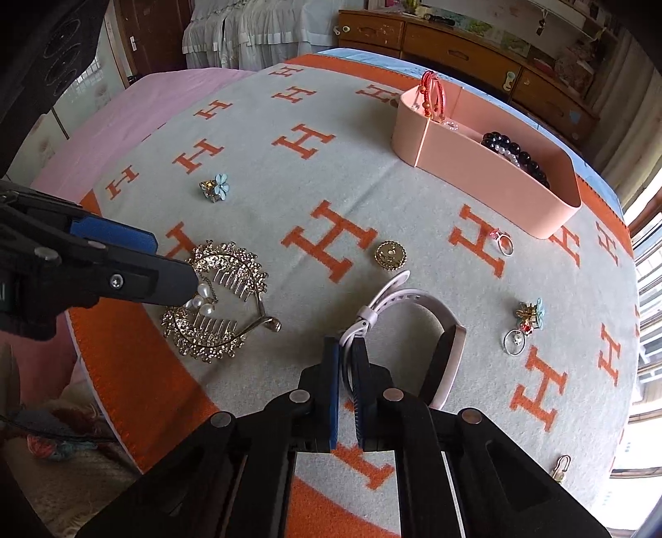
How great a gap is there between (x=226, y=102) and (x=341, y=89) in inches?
6.13

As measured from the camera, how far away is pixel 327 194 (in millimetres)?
174

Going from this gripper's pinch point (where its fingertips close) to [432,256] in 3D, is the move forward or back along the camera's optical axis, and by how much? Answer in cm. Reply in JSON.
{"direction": "forward", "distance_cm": 2.6}

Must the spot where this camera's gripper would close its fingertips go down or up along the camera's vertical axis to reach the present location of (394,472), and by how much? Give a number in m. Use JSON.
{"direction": "down", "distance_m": 0.061}

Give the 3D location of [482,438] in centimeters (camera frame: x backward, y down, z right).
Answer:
(-5.5, 4.4, 4.0)

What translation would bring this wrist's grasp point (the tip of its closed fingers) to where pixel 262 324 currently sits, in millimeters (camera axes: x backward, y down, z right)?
(-5, -14, -45)

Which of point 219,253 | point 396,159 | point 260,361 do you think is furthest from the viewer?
point 396,159

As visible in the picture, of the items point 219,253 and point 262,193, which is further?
point 262,193

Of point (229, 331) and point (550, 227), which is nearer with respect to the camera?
point (229, 331)

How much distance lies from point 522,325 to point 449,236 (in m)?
0.08

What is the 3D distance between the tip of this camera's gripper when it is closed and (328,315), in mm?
23

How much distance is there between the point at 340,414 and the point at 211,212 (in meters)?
0.16

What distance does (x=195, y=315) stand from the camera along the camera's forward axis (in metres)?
0.14

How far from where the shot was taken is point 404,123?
0.550 feet

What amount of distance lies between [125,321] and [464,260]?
24.0 cm

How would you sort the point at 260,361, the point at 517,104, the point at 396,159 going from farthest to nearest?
1. the point at 517,104
2. the point at 396,159
3. the point at 260,361

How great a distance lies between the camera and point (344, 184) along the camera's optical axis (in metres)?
0.18

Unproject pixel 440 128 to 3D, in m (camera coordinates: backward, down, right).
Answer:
(-0.150, -0.113, 0.071)

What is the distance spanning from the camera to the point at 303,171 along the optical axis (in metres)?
0.18

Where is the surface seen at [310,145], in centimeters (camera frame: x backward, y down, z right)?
(-20.1, -12.3, -2.7)

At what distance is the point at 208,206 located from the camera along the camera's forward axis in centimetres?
17.1

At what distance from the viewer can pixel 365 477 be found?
0.10 metres

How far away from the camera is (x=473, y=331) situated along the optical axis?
0.445ft

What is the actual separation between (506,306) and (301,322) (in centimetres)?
13.2

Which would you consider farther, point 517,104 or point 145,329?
point 517,104

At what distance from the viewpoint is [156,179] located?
188 mm

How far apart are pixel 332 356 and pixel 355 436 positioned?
51mm
